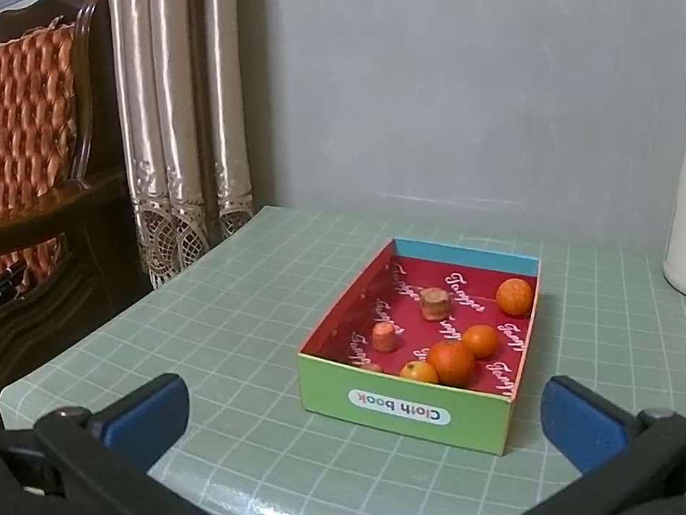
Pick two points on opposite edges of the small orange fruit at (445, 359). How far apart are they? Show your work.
Actual size: about 3.9 cm
Edges: (428, 354), (472, 369)
Apparent size = sqrt((472 - 428)^2 + (369 - 354)^2) = 46 px
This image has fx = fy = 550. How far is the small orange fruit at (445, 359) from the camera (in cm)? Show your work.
Distance from the camera = focal length * actual size / apparent size = 550 * 3.9 / 46 = 46.6 cm
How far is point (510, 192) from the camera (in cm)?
75.7
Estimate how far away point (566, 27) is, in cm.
64.1
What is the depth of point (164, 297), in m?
0.59
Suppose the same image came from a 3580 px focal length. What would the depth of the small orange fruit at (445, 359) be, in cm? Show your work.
Distance from the camera = focal length * actual size / apparent size = 3580 * 3.9 / 46 = 303.5 cm
